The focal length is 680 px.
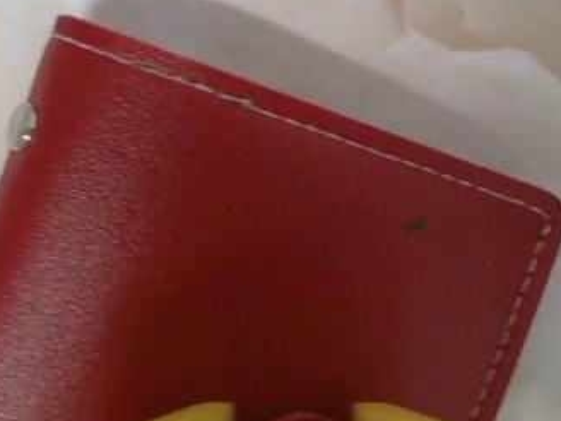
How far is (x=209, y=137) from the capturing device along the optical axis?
8.7 cm

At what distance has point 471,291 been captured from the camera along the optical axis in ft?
0.302

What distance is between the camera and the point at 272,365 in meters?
0.091

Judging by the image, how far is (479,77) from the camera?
0.103m

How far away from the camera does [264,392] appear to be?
0.301 feet

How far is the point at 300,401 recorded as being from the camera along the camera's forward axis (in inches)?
3.63

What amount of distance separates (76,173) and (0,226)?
0.013 metres

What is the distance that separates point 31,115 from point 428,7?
0.060 metres

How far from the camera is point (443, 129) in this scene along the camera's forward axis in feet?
0.342

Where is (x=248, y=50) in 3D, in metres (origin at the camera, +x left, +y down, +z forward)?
(0.005, -0.024, 0.101)

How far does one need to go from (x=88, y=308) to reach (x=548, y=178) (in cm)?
7.2

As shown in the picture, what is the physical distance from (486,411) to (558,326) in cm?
2.3

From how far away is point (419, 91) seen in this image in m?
0.103

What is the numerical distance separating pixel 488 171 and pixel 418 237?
1.3 centimetres

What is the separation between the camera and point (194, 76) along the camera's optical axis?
0.283 ft

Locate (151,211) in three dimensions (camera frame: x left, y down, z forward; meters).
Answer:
(0.017, 0.000, 0.088)

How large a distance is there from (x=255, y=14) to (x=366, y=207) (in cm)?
3.5

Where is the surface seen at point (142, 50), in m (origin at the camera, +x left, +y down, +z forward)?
(0.018, -0.021, 0.086)
